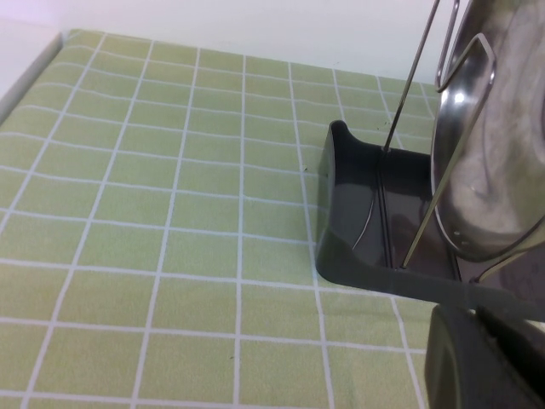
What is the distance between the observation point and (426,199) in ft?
1.395

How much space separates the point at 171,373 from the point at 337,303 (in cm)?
11.1

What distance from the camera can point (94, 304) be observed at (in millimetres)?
288

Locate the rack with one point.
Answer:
[358,214]

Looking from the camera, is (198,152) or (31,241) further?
(198,152)

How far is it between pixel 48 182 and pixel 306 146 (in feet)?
0.699

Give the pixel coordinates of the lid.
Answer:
(498, 163)

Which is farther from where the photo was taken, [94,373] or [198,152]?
[198,152]

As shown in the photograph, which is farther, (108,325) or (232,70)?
(232,70)

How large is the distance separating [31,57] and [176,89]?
0.454ft

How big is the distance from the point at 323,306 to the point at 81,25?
42.6 cm

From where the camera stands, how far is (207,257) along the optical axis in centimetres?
33.1

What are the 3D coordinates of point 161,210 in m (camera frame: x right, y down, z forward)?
(-0.075, -0.001, 0.358)

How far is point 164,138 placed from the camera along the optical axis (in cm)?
42.7

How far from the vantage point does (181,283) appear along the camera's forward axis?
31.1cm

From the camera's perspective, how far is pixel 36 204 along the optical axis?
1.122 feet

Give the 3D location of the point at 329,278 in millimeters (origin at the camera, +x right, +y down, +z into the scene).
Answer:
(39, 43, 332)

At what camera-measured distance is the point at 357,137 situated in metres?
0.484

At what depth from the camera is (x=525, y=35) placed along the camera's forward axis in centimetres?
33.9
